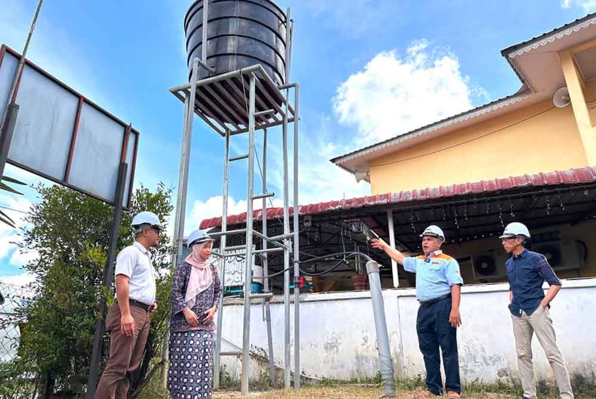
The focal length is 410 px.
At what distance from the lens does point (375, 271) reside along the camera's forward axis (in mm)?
4020

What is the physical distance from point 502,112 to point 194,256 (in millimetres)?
8428

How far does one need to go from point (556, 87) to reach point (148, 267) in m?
8.87

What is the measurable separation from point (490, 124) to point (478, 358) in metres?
6.05

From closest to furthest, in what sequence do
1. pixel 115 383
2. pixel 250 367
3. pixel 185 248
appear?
pixel 115 383, pixel 250 367, pixel 185 248

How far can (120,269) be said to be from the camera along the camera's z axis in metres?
2.77

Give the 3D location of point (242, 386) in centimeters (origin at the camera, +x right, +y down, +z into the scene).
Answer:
(-58, 194, 425)

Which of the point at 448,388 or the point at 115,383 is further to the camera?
the point at 448,388

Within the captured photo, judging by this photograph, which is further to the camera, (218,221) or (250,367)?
(218,221)

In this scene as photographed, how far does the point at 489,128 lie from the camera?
9.44 meters

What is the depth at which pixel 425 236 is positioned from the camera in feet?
13.1

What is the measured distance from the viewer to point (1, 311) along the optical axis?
10.3ft

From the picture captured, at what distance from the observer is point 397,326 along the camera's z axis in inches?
221

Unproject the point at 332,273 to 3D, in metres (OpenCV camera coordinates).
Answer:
(0.93, 1.96, 10.92)

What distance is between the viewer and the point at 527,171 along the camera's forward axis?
8602mm

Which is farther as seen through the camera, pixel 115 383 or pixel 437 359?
pixel 437 359

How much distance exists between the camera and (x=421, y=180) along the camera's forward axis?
32.9 ft

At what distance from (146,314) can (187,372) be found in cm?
53

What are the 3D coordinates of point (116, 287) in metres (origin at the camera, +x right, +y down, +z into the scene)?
(-1.22, 0.59, 2.75)

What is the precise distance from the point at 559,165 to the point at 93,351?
8.73 metres

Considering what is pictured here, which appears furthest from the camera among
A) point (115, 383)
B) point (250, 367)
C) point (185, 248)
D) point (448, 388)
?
point (185, 248)

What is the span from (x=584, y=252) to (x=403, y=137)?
14.6 feet

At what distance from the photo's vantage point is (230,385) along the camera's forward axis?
18.7 feet
